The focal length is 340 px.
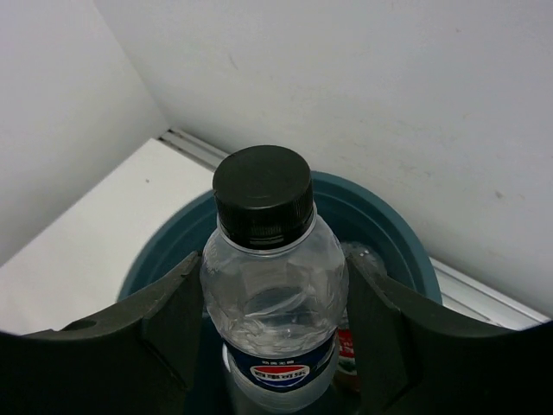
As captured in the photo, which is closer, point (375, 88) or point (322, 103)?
point (375, 88)

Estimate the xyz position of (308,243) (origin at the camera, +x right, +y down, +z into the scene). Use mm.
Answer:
(9, 11, 115)

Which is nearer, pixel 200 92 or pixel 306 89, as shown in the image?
pixel 306 89

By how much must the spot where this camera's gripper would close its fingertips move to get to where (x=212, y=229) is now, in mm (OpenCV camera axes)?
(-62, -5, 163)

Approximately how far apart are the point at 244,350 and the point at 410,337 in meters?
0.073

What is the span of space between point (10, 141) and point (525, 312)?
0.916 m

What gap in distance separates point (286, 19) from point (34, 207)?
2.279 feet

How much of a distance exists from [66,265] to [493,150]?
0.677 meters

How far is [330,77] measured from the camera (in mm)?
399

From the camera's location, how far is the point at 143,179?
0.701 metres

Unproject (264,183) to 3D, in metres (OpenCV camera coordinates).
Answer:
(-0.005, -0.008, 0.100)

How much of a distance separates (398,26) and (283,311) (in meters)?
0.291

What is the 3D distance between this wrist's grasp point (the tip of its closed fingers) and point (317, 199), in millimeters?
151

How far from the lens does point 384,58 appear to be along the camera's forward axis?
33.3cm

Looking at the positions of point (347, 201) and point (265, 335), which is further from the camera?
point (347, 201)

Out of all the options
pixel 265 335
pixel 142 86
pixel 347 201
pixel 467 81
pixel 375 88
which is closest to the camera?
pixel 265 335

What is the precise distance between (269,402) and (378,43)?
0.318 m

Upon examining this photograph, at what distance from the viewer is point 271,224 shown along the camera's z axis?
0.322ft

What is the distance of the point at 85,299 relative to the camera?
0.558m

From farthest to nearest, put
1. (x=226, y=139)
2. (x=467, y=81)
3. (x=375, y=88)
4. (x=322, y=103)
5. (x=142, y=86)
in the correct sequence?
(x=142, y=86) → (x=226, y=139) → (x=322, y=103) → (x=375, y=88) → (x=467, y=81)

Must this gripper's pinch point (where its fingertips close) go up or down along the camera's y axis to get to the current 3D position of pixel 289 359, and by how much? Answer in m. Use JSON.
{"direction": "down", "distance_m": 0.034}

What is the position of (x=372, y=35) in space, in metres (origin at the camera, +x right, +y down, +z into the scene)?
(0.087, -0.170, 0.324)

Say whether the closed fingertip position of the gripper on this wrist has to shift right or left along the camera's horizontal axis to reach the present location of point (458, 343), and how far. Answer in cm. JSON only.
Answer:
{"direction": "right", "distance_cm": 3.1}

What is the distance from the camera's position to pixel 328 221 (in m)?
0.299

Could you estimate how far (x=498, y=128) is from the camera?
0.306m

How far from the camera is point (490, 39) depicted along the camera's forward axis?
0.855ft

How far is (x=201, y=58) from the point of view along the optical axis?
0.553 m
